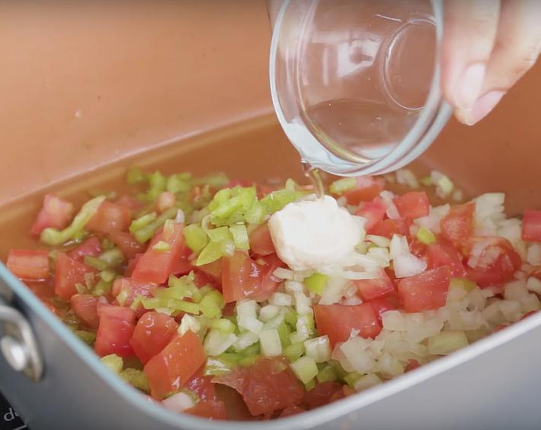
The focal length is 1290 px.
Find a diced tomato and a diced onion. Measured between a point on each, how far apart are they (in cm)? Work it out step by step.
Diced tomato: pixel (264, 386), depth ≈ 35.0 cm
Diced onion: pixel (447, 342), depth ≈ 36.1 cm
Difference in the image plane ≈ 5.2 cm
Depth difference = 36.1 − 35.0 = 1.1 cm
Total distance = √(difference in the image plane² + depth difference²) = √(5.2² + 1.1²) = 5.3 cm
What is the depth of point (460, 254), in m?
0.396
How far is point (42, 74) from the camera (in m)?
0.430
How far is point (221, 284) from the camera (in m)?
0.372
